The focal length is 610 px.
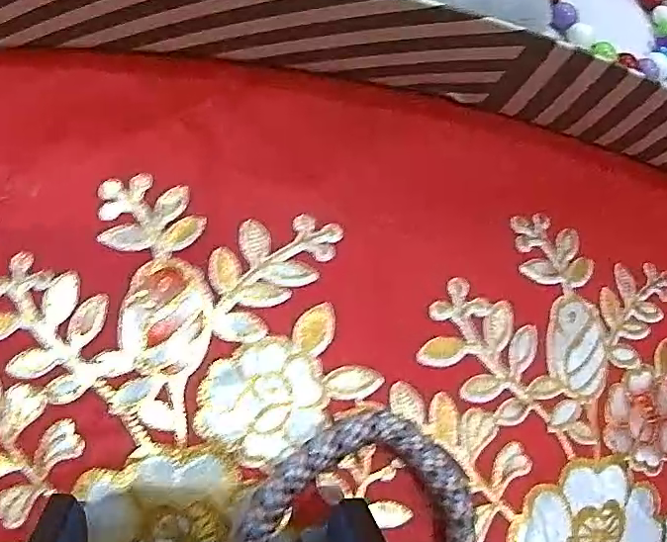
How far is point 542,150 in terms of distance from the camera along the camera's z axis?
168 mm

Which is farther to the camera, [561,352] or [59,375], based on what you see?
[561,352]

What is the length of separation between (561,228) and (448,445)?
0.224 ft

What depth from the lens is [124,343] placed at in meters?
0.13

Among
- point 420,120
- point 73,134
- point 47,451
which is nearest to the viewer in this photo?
point 47,451

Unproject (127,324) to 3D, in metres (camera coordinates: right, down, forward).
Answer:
(-0.045, 0.011, 0.127)

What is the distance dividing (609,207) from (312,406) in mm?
107

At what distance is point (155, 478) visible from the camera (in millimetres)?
118

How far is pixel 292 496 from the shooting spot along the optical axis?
11.8 cm

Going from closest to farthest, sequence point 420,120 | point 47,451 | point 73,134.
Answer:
point 47,451, point 73,134, point 420,120

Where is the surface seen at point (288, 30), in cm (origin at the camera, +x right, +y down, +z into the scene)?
(-0.9, -5.9, 14.0)

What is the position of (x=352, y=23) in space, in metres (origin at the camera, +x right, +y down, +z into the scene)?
(0.007, -0.059, 0.136)

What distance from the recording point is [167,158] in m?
0.14

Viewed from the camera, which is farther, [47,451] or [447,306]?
[447,306]

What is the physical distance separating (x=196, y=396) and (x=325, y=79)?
0.294 feet

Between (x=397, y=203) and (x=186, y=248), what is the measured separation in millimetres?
53

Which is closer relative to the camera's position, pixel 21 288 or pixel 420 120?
pixel 21 288

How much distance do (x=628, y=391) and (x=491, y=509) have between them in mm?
53

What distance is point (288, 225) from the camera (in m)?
0.14

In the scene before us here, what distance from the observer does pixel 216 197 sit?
0.466ft

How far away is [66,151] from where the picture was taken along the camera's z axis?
0.455 feet

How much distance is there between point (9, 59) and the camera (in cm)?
14.5

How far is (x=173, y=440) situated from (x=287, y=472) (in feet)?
0.08
